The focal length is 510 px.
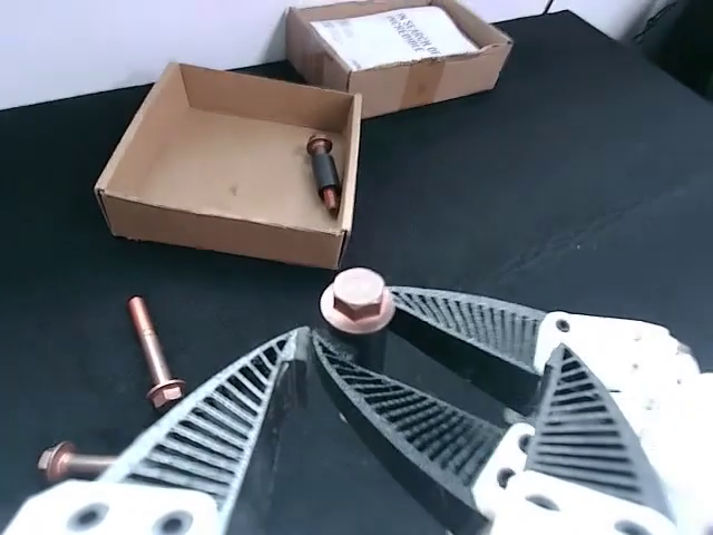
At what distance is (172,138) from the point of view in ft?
1.287

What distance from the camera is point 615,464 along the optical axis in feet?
0.253

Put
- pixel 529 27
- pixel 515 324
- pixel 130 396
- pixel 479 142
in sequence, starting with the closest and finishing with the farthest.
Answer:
pixel 515 324 < pixel 130 396 < pixel 479 142 < pixel 529 27

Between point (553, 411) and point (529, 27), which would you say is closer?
point (553, 411)

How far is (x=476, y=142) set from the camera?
1.533 feet

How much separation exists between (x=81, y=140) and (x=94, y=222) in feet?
0.281

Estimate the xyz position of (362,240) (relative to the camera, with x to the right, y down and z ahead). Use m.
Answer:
(0.011, -0.015, 0.370)

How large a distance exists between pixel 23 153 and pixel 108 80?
102mm

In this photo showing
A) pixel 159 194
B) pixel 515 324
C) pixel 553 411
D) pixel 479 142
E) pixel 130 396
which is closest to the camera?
pixel 553 411

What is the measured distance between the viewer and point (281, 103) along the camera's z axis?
41.7 cm

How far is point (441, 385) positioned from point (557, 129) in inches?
12.62

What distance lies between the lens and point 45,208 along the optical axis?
33.9 cm

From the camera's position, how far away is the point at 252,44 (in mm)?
483

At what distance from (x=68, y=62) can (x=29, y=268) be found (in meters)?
0.188

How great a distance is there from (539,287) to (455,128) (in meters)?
0.182

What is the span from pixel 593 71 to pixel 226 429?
638mm

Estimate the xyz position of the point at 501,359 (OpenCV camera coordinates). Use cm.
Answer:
(4.2, 2.6, 13.6)

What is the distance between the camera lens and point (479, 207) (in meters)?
0.412

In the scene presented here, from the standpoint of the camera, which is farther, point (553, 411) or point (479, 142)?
point (479, 142)

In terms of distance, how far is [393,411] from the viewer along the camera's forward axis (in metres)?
0.118

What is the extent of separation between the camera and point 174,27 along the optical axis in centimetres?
43.2

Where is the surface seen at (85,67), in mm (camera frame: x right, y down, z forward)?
(-213, -157, 412)

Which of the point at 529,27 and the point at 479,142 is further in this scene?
the point at 529,27
